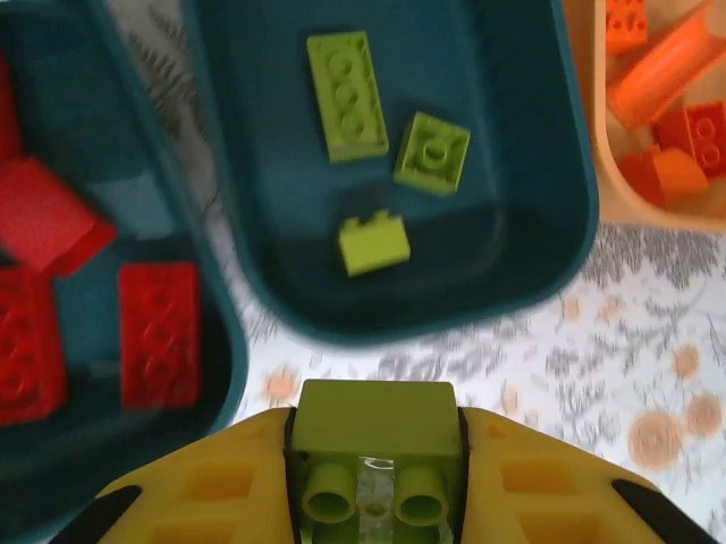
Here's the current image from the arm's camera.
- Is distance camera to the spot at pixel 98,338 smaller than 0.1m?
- nope
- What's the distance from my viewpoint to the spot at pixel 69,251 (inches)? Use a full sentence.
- The spot at pixel 69,251 appears at a camera distance of 7.7in.
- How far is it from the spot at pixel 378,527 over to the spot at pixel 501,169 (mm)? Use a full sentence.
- A string stretched from the spot at pixel 378,527 to the spot at pixel 501,169 would measure 220mm.
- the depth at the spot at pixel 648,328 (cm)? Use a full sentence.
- The z-distance from the camera to the spot at pixel 648,328 is 28.4cm.
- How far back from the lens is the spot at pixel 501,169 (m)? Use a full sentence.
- The camera sees the spot at pixel 501,169 at a depth of 0.257m.
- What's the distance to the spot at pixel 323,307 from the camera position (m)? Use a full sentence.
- The spot at pixel 323,307 has a depth from the camera of 0.233m.
